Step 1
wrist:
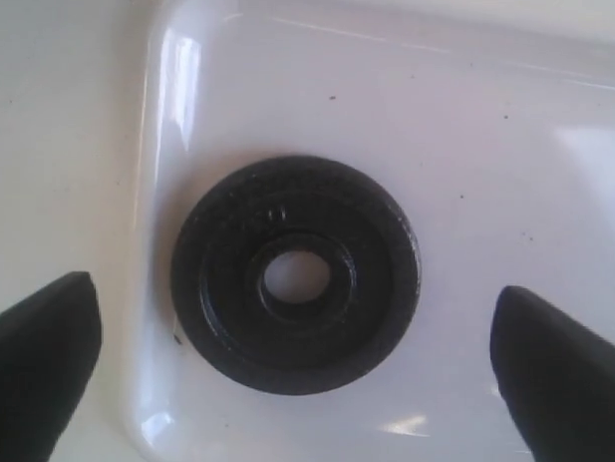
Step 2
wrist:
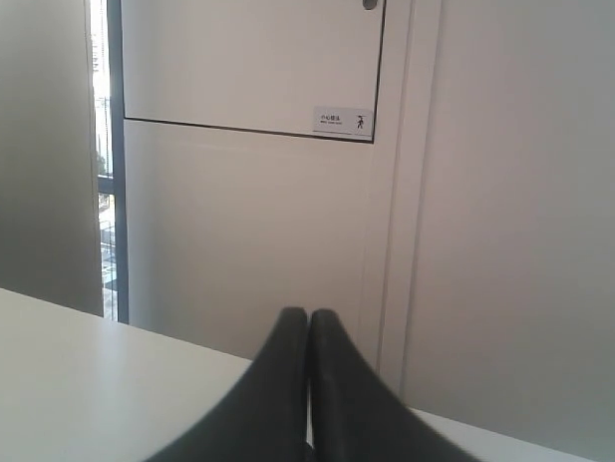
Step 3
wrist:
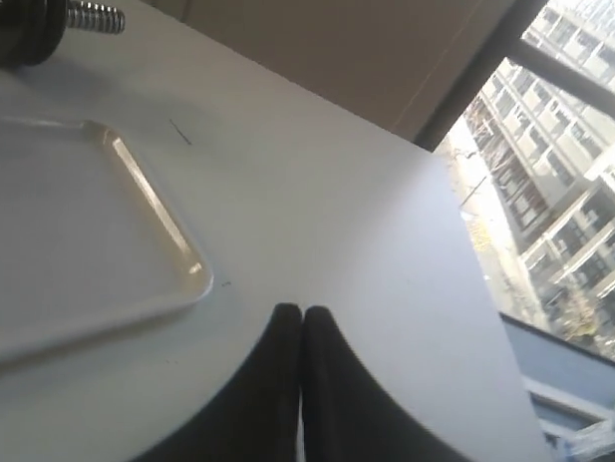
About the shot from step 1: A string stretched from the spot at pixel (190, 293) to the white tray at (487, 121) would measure 5 inches.
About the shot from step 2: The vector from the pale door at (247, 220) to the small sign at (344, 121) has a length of 16 inches.
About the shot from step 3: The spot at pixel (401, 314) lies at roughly 16 inches from the camera.
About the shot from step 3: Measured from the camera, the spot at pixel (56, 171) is 14 inches away.
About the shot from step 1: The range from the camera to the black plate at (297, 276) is 7 inches.
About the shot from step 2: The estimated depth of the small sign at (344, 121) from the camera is 46 inches.
